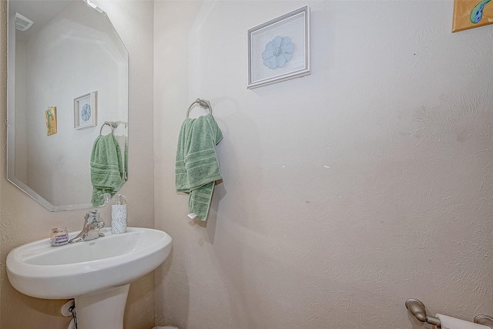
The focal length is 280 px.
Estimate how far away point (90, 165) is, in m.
1.19
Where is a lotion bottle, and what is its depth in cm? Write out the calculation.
Position in the image: (119, 216)
Endpoints: (118, 233), (119, 194)
Size in pixels = sqrt((119 - 118)^2 + (233 - 194)^2) = 39 px
Real size: about 16.6 cm
Depth = focal length * real size / size in pixels = 280 * 16.6 / 39 = 119.2 cm
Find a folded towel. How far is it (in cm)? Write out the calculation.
Position in the image: (198, 162)
Endpoints: (196, 215), (199, 116)
Size in pixels = sqrt((199 - 196)^2 + (215 - 116)^2) = 99 px
Real size: about 41.1 cm
Depth = focal length * real size / size in pixels = 280 * 41.1 / 99 = 116.2 cm
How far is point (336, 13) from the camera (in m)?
0.96
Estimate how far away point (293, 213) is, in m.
1.03
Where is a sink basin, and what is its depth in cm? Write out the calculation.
Position in the image: (85, 263)
Endpoints: (8, 276), (170, 247)
Size in pixels = sqrt((170 - 8)^2 + (276 - 247)^2) = 165 px
Real size: about 51.9 cm
Depth = focal length * real size / size in pixels = 280 * 51.9 / 165 = 88.1 cm
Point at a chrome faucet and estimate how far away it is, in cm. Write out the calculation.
Position in the image: (89, 227)
Endpoints: (74, 243), (100, 211)
Size in pixels = sqrt((100 - 74)^2 + (243 - 211)^2) = 41 px
Real size: about 16.2 cm
Depth = focal length * real size / size in pixels = 280 * 16.2 / 41 = 110.6 cm
